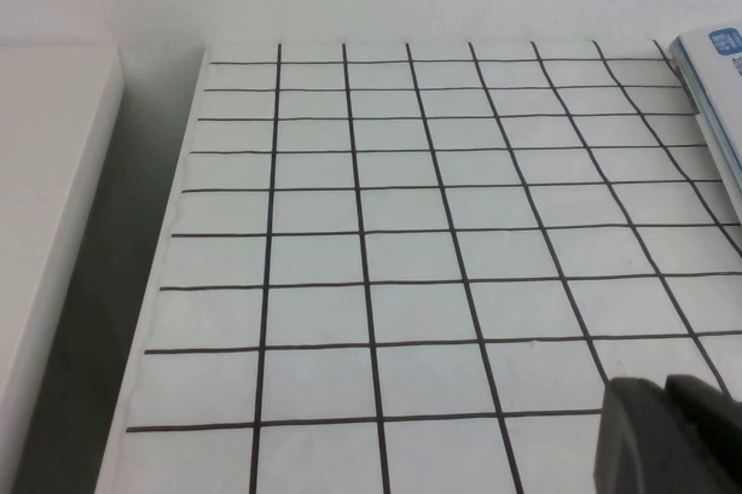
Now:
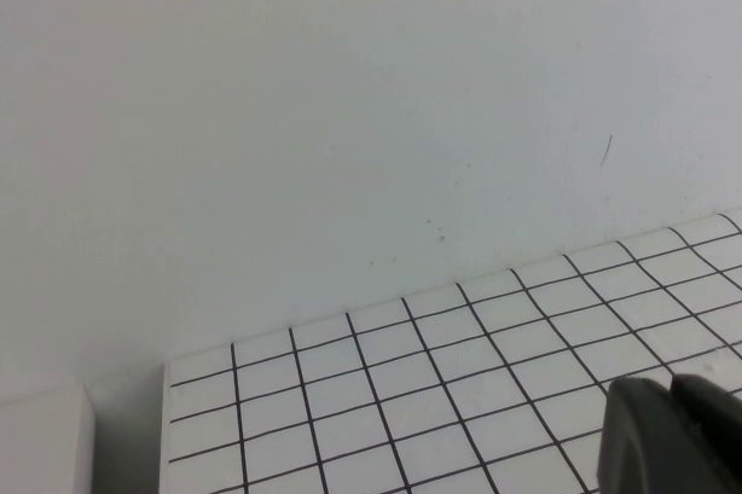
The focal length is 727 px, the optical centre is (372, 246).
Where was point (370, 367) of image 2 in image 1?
[420, 93]
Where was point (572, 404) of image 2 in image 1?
[627, 163]
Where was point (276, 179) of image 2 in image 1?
out of view
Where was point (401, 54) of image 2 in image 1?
out of view
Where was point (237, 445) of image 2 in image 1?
[269, 124]
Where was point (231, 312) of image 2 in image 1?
[286, 4]
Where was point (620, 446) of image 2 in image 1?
on the gripper
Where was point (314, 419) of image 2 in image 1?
[353, 121]
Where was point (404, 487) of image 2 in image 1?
[434, 192]
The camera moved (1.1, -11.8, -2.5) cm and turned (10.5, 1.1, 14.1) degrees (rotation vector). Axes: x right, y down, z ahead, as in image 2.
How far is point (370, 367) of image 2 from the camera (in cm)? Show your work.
Same point in image 1: (420, 93)
Lens distortion: small
Corrected for the turn = (420, 93) rotated by (-10.5, -1.1, -14.1) degrees = (383, 222)
Parallax in y = 222 - 367 = -145 px
Pixels from centre = 222 - 246 = -24 px
Depth = (focal length * move down - pixels from centre * move ahead) / parallax = (727 * (-11.8) - (-24) * (-2.5)) / (-145) = (-8578.6 - 60) / (-145) = -8638.6 / (-145) = 59.6 cm
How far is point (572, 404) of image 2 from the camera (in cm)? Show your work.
Same point in image 1: (627, 163)
Lens distortion: small
Corrected for the turn = (627, 163) rotated by (-10.5, -1.1, -14.1) degrees = (598, 239)
Parallax in y = 239 - 404 = -165 px
Pixels from centre = 239 - 246 = -7 px
Depth = (focal length * move down - pixels from centre * move ahead) / parallax = (727 * (-11.8) - (-7) * (-2.5)) / (-165) = (-8578.6 - 17.5) / (-165) = -8596.1 / (-165) = 52.1 cm
